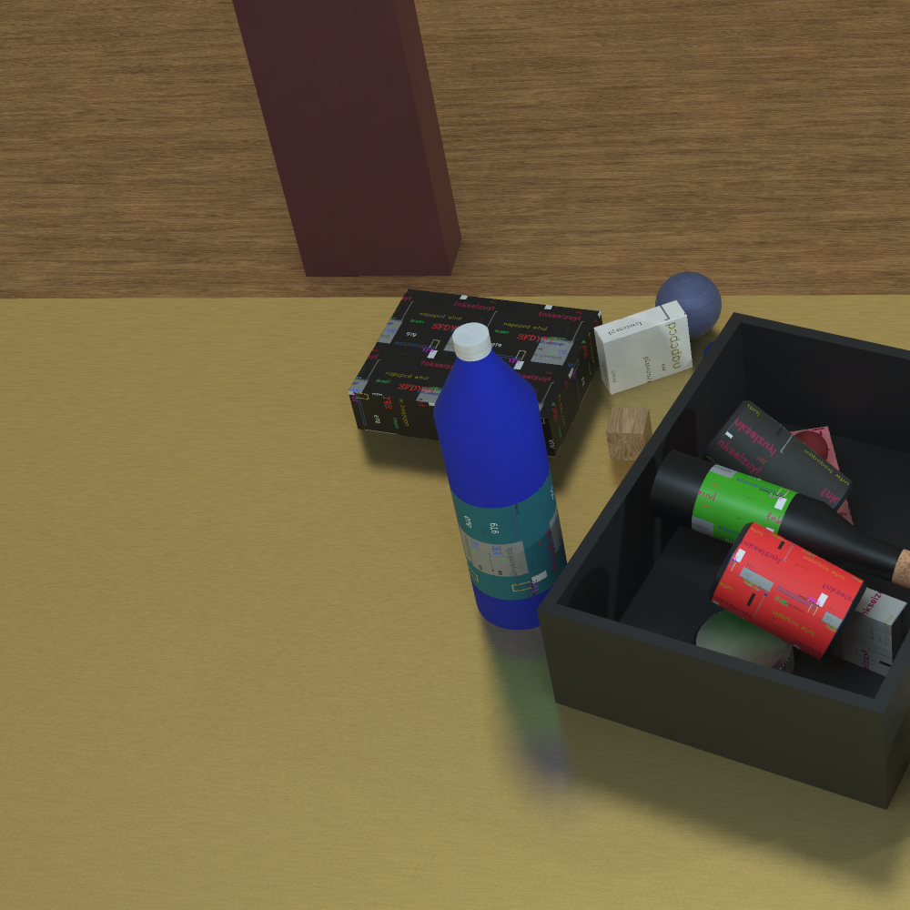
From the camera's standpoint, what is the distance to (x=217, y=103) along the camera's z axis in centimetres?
419.7

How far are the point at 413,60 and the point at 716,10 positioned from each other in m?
0.971

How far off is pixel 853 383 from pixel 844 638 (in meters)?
0.276

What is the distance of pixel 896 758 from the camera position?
1.669 meters

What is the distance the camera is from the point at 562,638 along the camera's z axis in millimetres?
1745

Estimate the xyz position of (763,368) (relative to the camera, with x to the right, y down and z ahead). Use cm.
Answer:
(29.0, -8.2, 198.2)

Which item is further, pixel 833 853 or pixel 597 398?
pixel 597 398

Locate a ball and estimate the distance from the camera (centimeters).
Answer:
(692, 299), 208.9 centimeters

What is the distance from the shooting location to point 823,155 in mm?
3749

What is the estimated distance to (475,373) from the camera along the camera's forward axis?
1.712 metres

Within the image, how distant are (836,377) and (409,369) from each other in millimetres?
424

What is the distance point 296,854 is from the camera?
1.744 m

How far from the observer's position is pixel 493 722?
1812 mm

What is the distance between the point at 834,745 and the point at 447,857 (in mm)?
326

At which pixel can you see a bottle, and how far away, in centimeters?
[772,508], 176.5 centimeters

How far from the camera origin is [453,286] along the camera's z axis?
3.648 meters

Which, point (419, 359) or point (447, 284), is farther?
point (447, 284)

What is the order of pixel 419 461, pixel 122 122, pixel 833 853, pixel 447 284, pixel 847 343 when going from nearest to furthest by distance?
pixel 833 853 → pixel 847 343 → pixel 419 461 → pixel 447 284 → pixel 122 122

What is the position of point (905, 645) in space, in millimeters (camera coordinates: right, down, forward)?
(353, 149, 1645)
